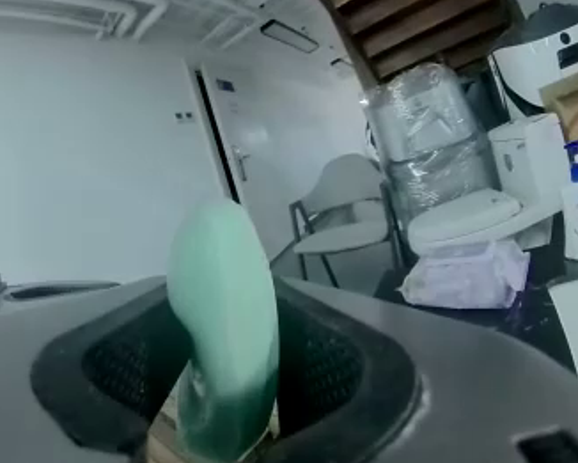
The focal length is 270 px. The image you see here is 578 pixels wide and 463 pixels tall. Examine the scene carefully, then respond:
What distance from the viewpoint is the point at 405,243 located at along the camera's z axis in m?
1.399

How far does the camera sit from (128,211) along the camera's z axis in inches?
61.78

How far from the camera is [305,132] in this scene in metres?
3.425

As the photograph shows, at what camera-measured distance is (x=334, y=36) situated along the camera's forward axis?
11.538ft

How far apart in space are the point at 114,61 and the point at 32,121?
0.799 m

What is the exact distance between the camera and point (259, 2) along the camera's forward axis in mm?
1831

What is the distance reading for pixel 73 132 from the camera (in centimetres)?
124.0

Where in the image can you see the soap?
(227, 327)

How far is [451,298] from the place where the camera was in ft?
1.287

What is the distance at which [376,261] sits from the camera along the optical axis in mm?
2031

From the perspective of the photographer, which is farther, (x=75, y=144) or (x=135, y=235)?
(x=135, y=235)

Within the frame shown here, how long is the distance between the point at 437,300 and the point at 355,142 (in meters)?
4.851

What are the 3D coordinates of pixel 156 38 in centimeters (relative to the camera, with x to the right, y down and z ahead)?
(-111.3, -164.8, 172.0)

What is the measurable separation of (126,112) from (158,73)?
0.517 m

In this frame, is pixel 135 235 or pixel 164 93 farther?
pixel 164 93

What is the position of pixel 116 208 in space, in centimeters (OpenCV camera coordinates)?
(-108.8, -9.3, 149.9)

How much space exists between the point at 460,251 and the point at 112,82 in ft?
6.909
